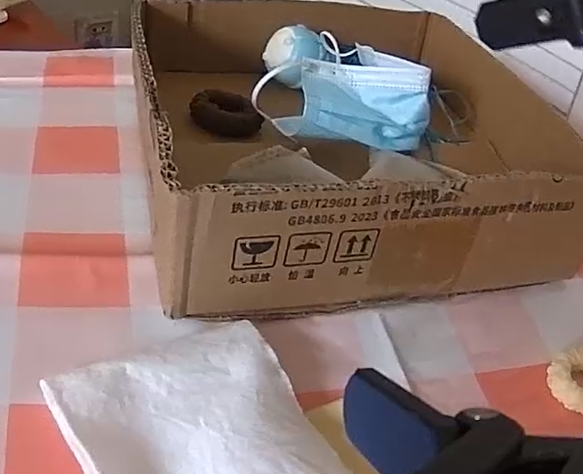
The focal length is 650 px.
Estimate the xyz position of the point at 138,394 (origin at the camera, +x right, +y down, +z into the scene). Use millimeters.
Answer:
(-55, 59, 228)

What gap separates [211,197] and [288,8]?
0.266 m

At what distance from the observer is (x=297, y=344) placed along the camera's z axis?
291mm

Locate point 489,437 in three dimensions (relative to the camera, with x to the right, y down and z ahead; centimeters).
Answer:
(3.1, 2.9, 9.0)

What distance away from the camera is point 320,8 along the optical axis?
467 millimetres

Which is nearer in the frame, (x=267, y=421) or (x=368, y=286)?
(x=267, y=421)

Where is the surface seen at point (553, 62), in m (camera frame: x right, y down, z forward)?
(0.265, -0.164, 0.582)

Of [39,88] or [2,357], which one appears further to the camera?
[39,88]

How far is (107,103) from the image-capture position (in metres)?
0.432

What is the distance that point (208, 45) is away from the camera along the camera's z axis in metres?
0.455

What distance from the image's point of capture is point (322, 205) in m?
0.263

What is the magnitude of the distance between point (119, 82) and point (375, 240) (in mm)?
264

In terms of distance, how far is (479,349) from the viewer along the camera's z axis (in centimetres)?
31.4

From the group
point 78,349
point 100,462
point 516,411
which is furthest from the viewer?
point 516,411

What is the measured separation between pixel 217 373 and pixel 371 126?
0.732 ft

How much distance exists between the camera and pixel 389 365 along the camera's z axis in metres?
0.294

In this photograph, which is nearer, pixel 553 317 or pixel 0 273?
pixel 0 273

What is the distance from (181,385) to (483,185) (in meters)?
0.158

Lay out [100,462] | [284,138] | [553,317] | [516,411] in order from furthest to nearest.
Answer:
[284,138], [553,317], [516,411], [100,462]

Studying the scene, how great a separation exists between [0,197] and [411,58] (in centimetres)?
34.3

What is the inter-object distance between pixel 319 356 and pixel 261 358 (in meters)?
0.036

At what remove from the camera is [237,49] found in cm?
46.4

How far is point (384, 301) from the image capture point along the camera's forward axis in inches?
12.73
